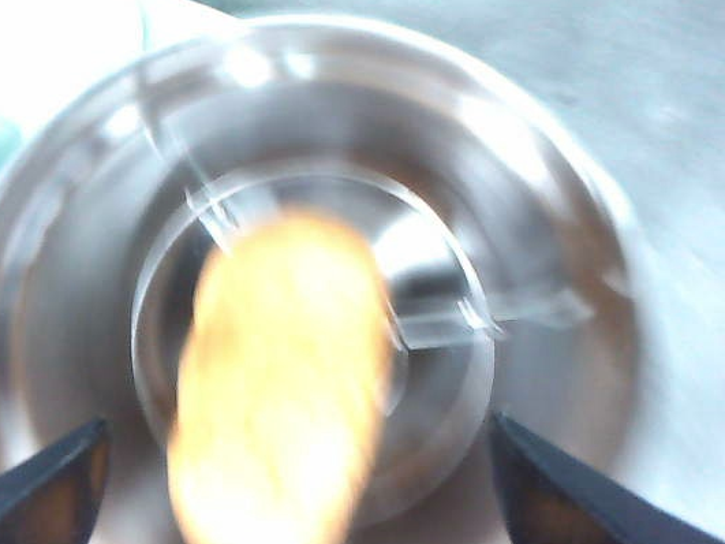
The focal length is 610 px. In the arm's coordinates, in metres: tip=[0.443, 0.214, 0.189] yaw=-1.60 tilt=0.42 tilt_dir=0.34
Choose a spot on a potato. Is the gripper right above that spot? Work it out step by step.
Potato: pixel (280, 402)
Spot straight below the gripper: (318, 416)
Error right in the picture ≈ -0.009 m
Error up in the picture ≈ 0.003 m
Picture right, in the arm's axes = (cos(yaw), sin(yaw)) = (cos(-1.60), sin(-1.60)) = (-0.029, -1.000)
Picture up, in the arm's axes = (-sin(yaw), cos(yaw)) = (1.000, -0.029)
Move = error right * picture right + error up * picture up = -0.009 * (-0.029, -1.000) + 0.003 * (1.000, -0.029) = (0.003, 0.009) m
Goal = tip + move = (0.443, 0.214) + (0.003, 0.009) = (0.446, 0.223) m
Distance to move = sqrt(0.003^2 + 0.009^2) = 0.009 m
Lined up (within 0.02 m)? 0.009 < 0.02, so yes
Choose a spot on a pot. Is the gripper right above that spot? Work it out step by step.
Pot: pixel (56, 306)
Spot straight below the gripper: (318, 416)
Error right in the picture ≈ -0.072 m
Error up in the picture ≈ 0.024 m
Picture right, in the arm's axes = (cos(yaw), sin(yaw)) = (cos(-1.60), sin(-1.60)) = (-0.029, -1.000)
Picture up, in the arm's axes = (-sin(yaw), cos(yaw)) = (1.000, -0.029)
Move = error right * picture right + error up * picture up = -0.072 * (-0.029, -1.000) + 0.024 * (1.000, -0.029) = (0.026, 0.071) m
Goal = tip + move = (0.443, 0.214) + (0.026, 0.071) = (0.469, 0.285) m
Distance to move = sqrt(0.026^2 + 0.071^2) = 0.076 m
Lined up (within 0.02 m)? 0.076 >= 0.02, so no
